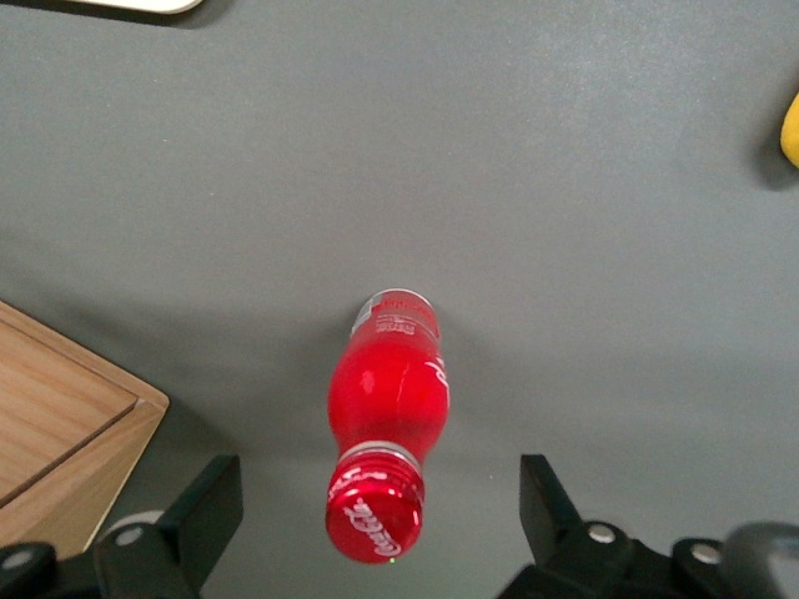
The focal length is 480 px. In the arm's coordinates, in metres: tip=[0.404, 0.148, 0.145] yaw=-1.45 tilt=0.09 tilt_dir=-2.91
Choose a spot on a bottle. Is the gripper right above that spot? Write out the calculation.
Bottle: pixel (390, 389)
Spot straight below the gripper: (375, 465)
Error right in the picture ≈ 0.004 m
Error up in the picture ≈ 0.016 m
Picture right, in the arm's axes = (cos(yaw), sin(yaw)) = (cos(-1.45), sin(-1.45)) = (0.121, -0.993)
Picture up, in the arm's axes = (-sin(yaw), cos(yaw)) = (0.993, 0.121)
Move = error right · picture right + error up · picture up = 0.004 · (0.121, -0.993) + 0.016 · (0.993, 0.121) = (0.016, -0.002) m
Goal = tip + move = (0.404, 0.148) + (0.016, -0.002) = (0.420, 0.146) m
Length of the move = √(0.016² + (-0.002)²) = 0.016 m
Lined up (within 0.02 m)? 0.016 < 0.02, so yes
